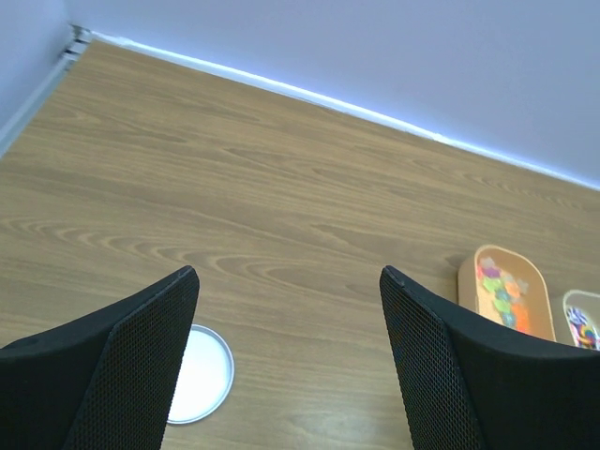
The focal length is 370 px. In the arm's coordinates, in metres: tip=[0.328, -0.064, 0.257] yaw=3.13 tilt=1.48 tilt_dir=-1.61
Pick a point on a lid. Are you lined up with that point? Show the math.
Lid: pixel (204, 380)
Going straight down, the gripper lands at: (226, 389)
Error right in the image ≈ -0.020 m
Error up in the image ≈ 0.009 m
Image right, in the arm's axes = (cos(yaw), sin(yaw)) = (cos(3.13), sin(3.13)) = (-1.000, 0.012)
Image up, in the arm's axes = (-sin(yaw), cos(yaw)) = (-0.012, -1.000)
Move = error right × image right + error up × image up = -0.020 × (-1.000, 0.012) + 0.009 × (-0.012, -1.000) = (0.020, -0.009) m
New position = tip + move = (0.328, -0.064) + (0.020, -0.009) = (0.348, -0.073) m
Distance to move = √(0.020² + (-0.009)²) = 0.022 m
Lined up (within 0.02 m)? 0.022 ≥ 0.02, so no
